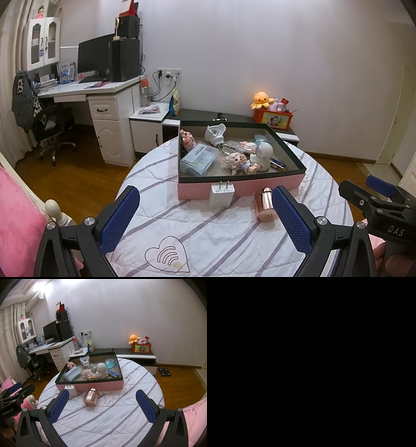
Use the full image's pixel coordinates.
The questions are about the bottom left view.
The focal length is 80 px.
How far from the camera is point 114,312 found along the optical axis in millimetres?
1108

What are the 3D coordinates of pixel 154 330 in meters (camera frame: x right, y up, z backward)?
(0.956, 0.665, -1.097)

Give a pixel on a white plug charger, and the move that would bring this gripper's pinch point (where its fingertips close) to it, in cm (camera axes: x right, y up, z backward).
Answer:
[72, 390], offset (-11.0, -4.9, -14.5)

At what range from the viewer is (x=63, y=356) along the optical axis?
1193mm

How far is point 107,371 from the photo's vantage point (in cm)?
36.9

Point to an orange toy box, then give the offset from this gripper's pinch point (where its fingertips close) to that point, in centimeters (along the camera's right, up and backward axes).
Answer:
(141, 348), offset (64.5, 34.9, -102.2)

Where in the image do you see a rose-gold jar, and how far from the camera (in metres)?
[91, 398], 0.239 metres

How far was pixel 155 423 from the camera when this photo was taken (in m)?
0.042

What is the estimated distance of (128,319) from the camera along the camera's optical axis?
1127 mm

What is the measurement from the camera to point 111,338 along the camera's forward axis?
1385mm

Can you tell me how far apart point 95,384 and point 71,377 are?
0.136 m

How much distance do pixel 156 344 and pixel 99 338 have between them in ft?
3.643

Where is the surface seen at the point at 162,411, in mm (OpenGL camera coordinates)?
(59, -43, -52)

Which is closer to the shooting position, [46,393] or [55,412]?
[55,412]

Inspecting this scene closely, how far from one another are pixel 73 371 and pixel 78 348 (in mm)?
1259

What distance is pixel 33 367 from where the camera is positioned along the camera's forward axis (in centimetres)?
133.1

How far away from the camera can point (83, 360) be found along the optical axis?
17.79 inches

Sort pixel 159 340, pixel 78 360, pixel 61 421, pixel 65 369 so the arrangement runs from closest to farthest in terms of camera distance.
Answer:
pixel 61 421 < pixel 65 369 < pixel 78 360 < pixel 159 340

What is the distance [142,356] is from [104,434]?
3.811ft

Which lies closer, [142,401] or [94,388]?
[142,401]
